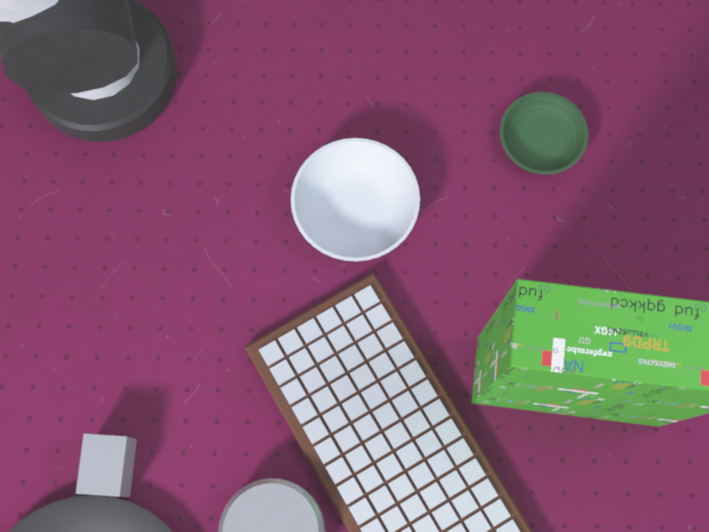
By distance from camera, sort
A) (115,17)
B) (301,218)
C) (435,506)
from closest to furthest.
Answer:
(115,17) → (435,506) → (301,218)

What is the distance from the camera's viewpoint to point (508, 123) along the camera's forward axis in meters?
0.876

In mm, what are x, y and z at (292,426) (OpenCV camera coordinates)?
(-52, 135, 809)

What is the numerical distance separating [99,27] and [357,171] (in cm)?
26.3

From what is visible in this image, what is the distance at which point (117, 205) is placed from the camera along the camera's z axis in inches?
34.35

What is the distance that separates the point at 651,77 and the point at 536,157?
0.138 meters

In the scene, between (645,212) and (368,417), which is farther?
(645,212)

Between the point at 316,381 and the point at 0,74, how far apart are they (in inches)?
16.50

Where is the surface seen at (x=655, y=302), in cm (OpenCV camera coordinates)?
(19.3, 2.3, 61.8)

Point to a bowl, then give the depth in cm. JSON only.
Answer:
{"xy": [355, 199], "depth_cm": 86.8}

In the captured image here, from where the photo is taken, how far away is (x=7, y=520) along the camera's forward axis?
80.6 centimetres

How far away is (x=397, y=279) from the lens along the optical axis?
2.800ft

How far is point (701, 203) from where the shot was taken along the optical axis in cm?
86.8

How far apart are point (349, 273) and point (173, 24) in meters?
0.296

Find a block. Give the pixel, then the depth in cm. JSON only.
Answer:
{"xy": [106, 465], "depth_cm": 78.1}

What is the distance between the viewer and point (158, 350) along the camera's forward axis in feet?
2.756

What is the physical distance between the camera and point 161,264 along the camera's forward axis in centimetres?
85.9

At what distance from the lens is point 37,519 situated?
2.600 ft

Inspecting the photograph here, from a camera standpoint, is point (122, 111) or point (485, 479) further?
point (122, 111)
